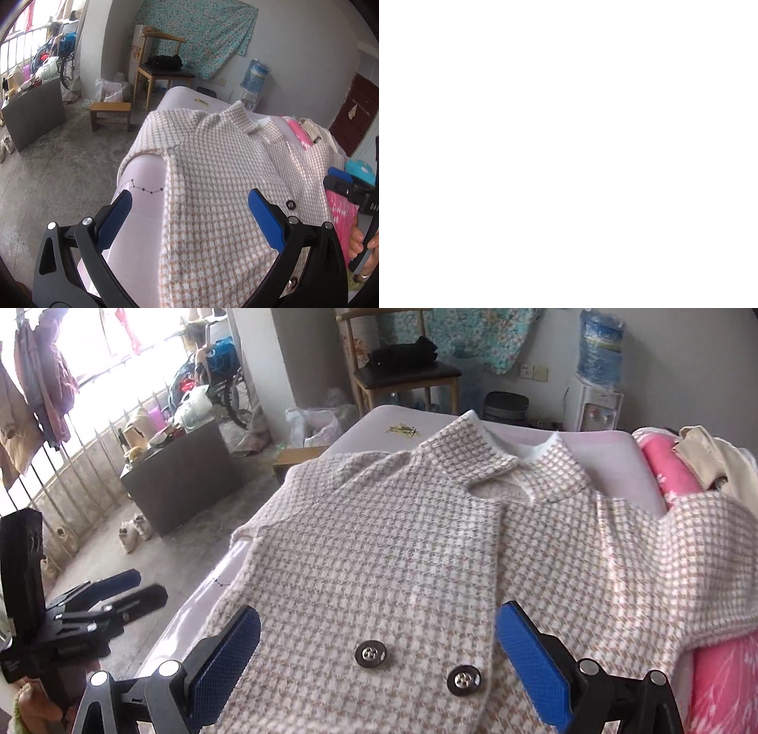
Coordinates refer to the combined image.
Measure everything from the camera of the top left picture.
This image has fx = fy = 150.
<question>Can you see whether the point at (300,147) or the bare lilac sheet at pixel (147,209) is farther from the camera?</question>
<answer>the point at (300,147)</answer>
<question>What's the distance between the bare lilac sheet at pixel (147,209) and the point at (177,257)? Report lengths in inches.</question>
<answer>3.4 in</answer>
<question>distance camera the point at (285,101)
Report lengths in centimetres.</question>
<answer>173.1 cm</answer>
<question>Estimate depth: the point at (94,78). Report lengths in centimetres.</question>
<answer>111.2 cm</answer>
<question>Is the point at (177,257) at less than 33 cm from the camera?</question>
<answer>yes</answer>
